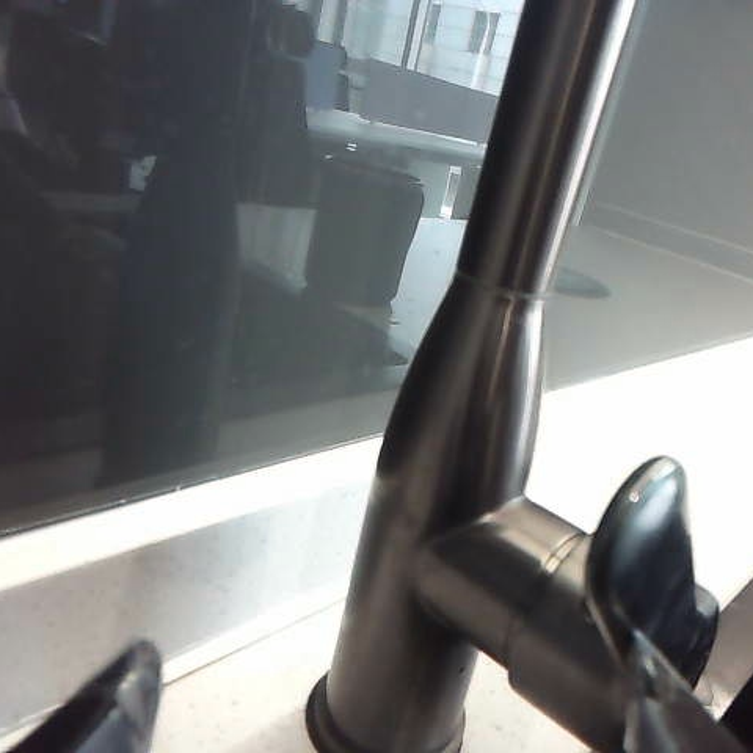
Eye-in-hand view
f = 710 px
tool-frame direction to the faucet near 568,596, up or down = down
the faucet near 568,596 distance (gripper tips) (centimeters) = 7.5
